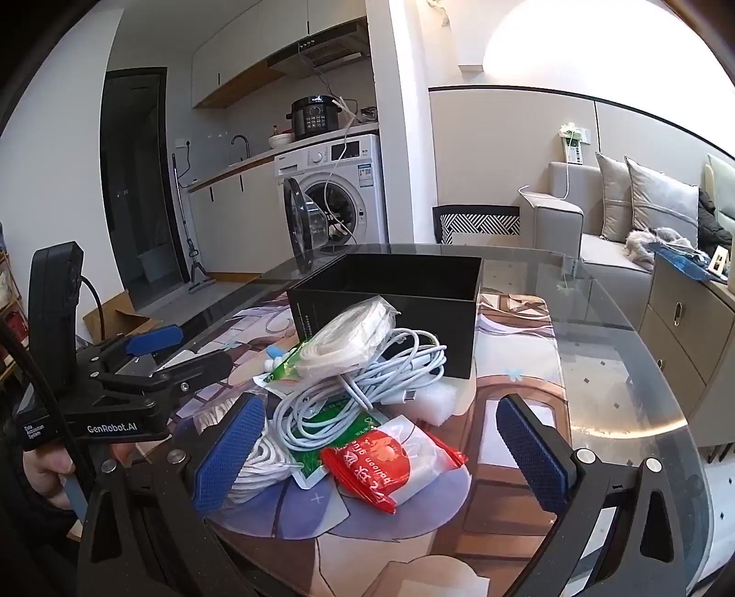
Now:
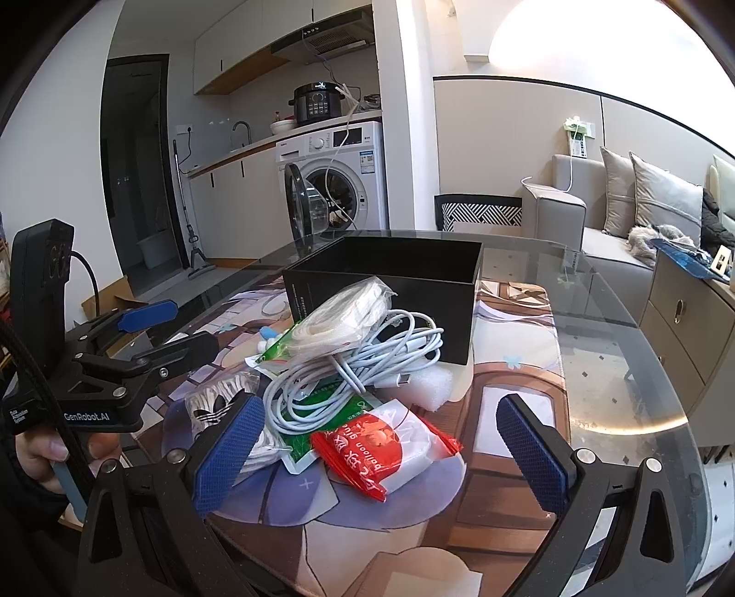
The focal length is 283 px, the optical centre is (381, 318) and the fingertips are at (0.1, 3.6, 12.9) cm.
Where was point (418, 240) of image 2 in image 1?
[418, 257]
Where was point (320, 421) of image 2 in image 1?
[329, 438]
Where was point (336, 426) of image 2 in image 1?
[345, 443]
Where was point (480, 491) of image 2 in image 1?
[486, 500]
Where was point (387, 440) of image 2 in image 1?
[395, 455]
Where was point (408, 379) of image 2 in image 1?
[414, 395]
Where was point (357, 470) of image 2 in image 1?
[367, 484]
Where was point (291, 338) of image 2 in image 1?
[298, 358]
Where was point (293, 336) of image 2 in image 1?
[301, 356]
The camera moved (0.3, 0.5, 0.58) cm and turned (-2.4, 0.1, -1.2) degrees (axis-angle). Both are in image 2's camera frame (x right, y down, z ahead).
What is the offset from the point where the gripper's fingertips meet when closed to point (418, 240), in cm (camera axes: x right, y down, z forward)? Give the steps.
Same point in image 1: (418, 257)
Lens distortion: small
Without the rotation = (418, 257) rotated by (2.4, -0.1, 1.2) degrees = (419, 245)
Disparity in y = 245 - 240 = 5 px, too small to triangulate
Depth ≈ 30.9 cm
Right of the camera ≈ 4.2 cm
Down from the camera ≈ -8.8 cm
Offset = (right, down, depth) - fingertips = (4.2, -8.8, 30.9) - (0.1, 3.6, 12.9) = (4.1, -12.4, 18.0) cm
Between the fingers? no
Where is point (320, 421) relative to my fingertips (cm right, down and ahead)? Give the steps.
Same point in image 1: (329, 438)
Lens distortion: small
Without the rotation = (329, 438) rotated by (2.4, -0.1, 1.2) degrees = (327, 423)
Disparity in x = 327 - 320 = 7 px, too small to triangulate
Depth ≈ 16.8 cm
Right of the camera ≈ -3.8 cm
Down from the camera ≈ 6.6 cm
Offset = (right, down, depth) - fingertips = (-3.8, 6.6, 16.8) - (0.1, 3.6, 12.9) = (-3.9, 3.0, 3.9) cm
Between the fingers? no
